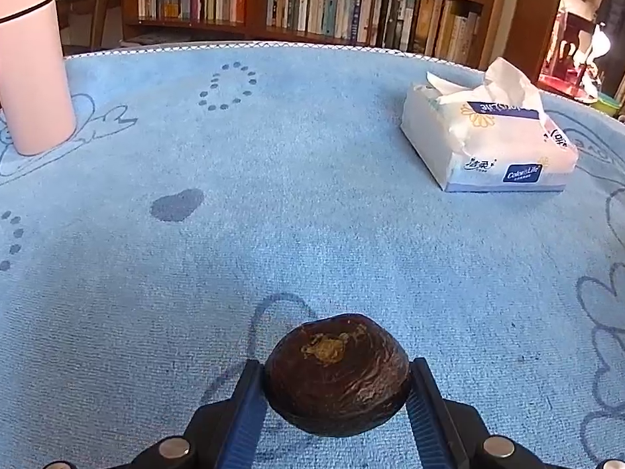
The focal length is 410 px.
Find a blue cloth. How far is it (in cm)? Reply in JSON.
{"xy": [14, 314], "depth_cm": 15.8}
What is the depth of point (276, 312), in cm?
18.9
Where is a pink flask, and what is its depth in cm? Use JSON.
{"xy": [43, 101], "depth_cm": 24.7}
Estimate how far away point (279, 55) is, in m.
0.362
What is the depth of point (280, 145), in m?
0.290
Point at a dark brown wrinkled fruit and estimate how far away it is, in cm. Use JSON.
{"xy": [338, 377], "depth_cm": 10.8}
